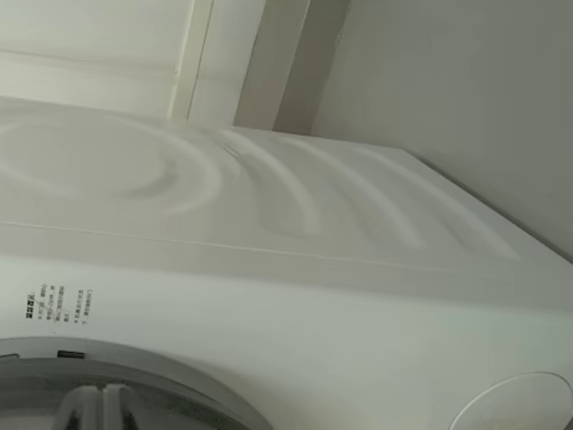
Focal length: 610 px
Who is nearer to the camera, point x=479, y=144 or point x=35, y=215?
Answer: point x=35, y=215
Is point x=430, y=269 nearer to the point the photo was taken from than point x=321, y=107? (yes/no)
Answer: yes
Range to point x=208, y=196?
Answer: 55.5 cm
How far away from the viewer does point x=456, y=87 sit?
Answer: 85.8 cm
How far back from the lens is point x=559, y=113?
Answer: 70.3 cm
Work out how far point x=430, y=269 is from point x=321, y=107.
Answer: 66.1 cm
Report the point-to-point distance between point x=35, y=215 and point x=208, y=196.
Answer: 16.5 cm
